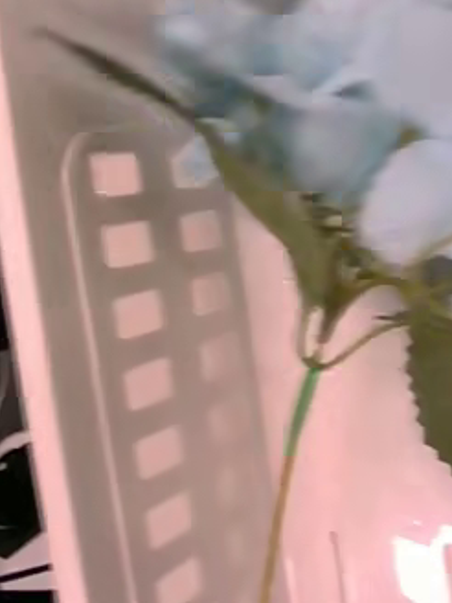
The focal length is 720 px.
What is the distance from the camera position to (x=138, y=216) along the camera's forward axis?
0.257 m

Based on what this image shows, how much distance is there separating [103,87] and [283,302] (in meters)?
0.111

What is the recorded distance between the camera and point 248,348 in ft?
1.000

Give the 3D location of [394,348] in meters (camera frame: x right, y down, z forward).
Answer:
(0.062, 0.017, 0.271)

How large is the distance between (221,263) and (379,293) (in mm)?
65

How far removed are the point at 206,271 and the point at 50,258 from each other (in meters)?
0.077

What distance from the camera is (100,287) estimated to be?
242 mm

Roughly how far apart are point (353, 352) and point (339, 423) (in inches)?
1.23

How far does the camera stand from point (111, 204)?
24.6 centimetres

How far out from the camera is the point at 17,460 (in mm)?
474

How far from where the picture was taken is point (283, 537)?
314 millimetres

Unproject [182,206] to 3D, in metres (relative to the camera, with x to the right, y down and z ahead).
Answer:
(-0.017, -0.037, 0.276)

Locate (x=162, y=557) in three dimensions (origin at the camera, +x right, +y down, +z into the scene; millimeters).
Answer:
(-23, 92, 264)

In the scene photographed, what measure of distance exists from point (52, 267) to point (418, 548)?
0.565ft

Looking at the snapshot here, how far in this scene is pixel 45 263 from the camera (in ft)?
0.734

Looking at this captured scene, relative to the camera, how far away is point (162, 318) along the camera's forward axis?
0.266 meters

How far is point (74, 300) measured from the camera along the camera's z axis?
23.3 centimetres
